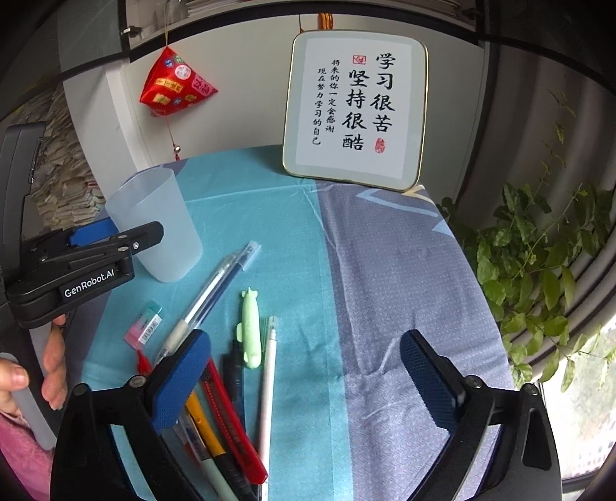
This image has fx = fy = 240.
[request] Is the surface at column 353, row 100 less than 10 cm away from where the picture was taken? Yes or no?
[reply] No
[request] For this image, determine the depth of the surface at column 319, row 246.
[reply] The depth at the surface at column 319, row 246 is 23.5 cm.
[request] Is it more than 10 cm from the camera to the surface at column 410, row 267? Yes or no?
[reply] Yes
